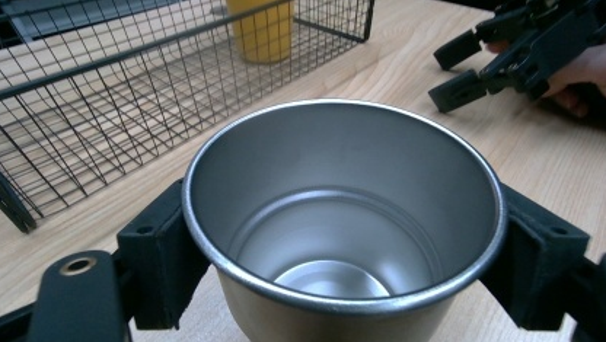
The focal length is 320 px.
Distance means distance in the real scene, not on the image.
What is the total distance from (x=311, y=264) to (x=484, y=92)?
0.690ft

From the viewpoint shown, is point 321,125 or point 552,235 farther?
point 321,125

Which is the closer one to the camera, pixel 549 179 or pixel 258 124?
pixel 258 124

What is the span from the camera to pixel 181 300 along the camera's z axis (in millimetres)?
73

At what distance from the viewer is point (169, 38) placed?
0.636 ft

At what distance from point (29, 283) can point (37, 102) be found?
20.2 centimetres

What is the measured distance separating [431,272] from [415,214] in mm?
18

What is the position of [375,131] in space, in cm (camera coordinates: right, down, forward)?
(2.3, -1.2, 10.0)

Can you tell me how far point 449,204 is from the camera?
3.49 inches

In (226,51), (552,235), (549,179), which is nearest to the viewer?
(552,235)

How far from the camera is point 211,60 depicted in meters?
0.350

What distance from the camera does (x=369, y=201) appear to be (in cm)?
11.5

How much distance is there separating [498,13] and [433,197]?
296 millimetres

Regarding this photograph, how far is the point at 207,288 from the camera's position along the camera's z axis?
6.47 inches

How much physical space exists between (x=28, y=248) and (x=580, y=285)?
0.244 meters

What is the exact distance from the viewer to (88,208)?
7.92 inches

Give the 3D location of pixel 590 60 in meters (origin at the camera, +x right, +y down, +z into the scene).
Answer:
(0.205, -0.079, 0.225)

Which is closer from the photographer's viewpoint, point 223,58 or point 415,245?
point 415,245

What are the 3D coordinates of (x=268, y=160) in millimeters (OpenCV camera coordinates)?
(-11, -3, 101)

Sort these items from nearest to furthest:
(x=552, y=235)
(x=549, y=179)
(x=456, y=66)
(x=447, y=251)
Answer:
(x=552, y=235)
(x=447, y=251)
(x=549, y=179)
(x=456, y=66)

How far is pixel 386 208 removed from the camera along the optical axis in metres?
0.111

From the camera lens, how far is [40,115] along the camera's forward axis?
275mm

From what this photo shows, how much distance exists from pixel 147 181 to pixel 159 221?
0.557 ft
